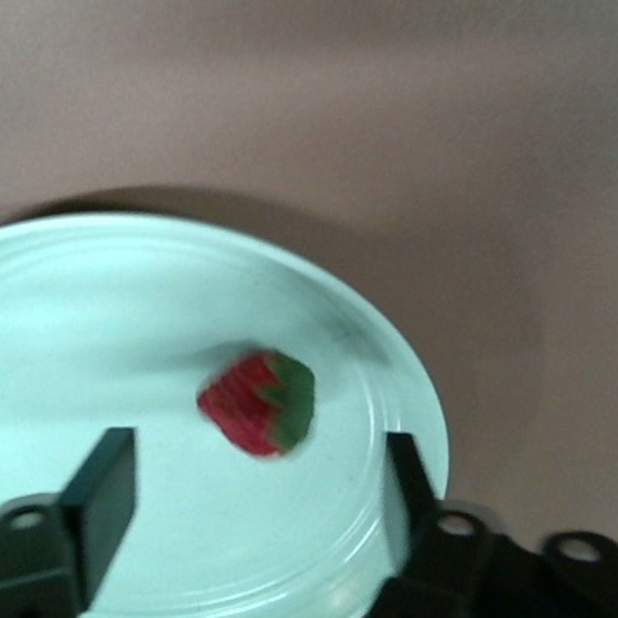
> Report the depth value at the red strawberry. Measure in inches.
7.5 inches
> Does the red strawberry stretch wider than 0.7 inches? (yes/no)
yes
